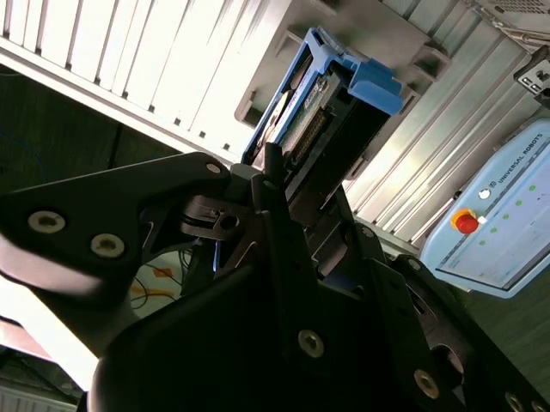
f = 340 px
Of the red button at (467,224) and point (162,399), the one nearer the lens is point (162,399).
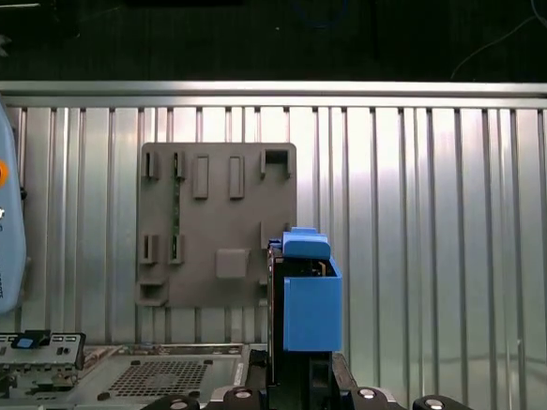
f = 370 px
Of point (248,59) and point (249,108), the one nearer the lens is point (249,108).
